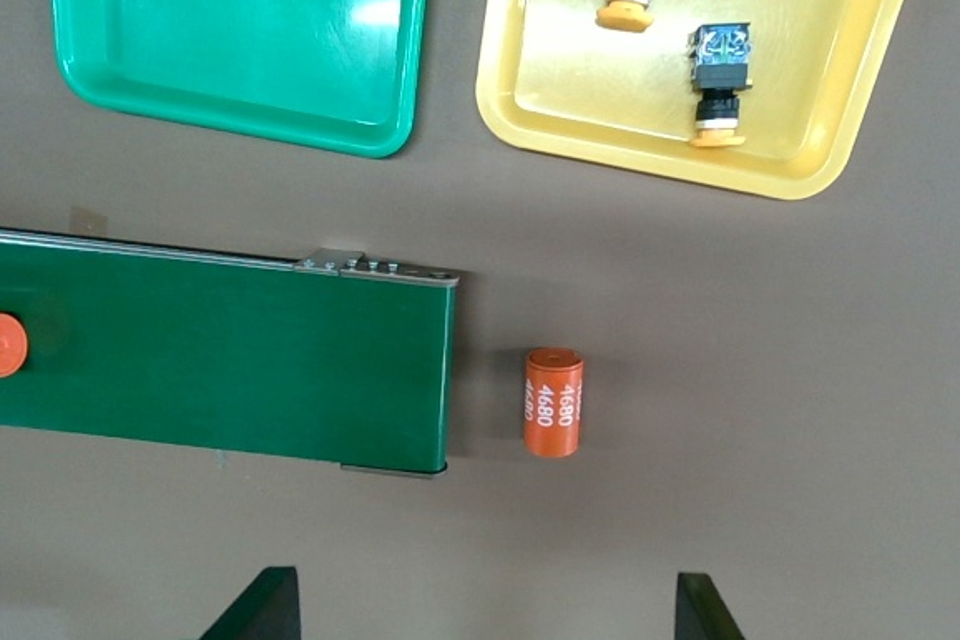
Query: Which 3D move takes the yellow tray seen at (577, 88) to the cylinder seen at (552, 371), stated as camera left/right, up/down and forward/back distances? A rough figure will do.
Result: 1 inch left, 8 inches down and 1 inch forward
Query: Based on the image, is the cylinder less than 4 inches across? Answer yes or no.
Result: yes
